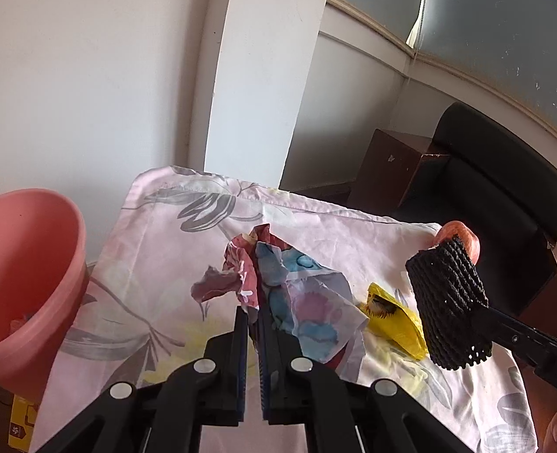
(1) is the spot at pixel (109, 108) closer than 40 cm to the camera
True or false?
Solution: false
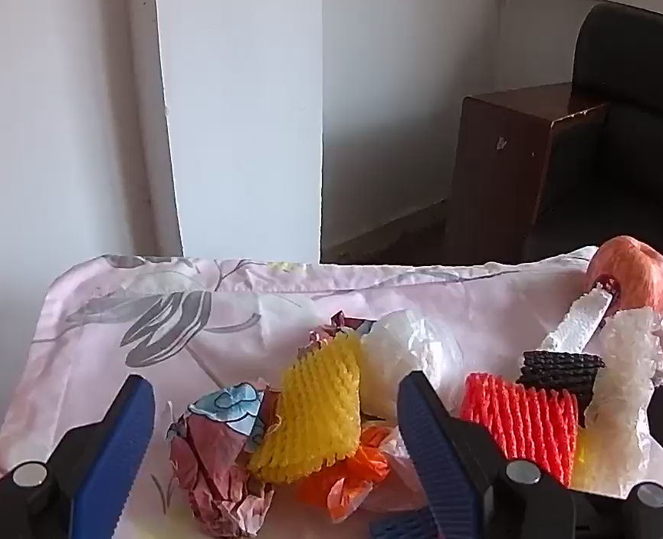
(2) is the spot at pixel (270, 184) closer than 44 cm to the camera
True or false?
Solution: false
